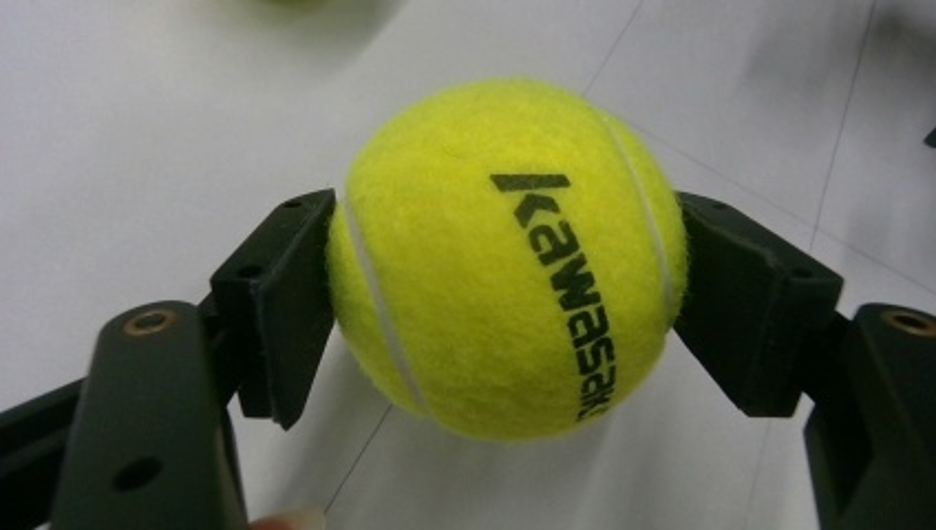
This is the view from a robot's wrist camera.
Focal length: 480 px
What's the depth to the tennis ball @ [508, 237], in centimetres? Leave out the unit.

5.8

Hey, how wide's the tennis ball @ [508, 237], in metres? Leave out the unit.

0.052

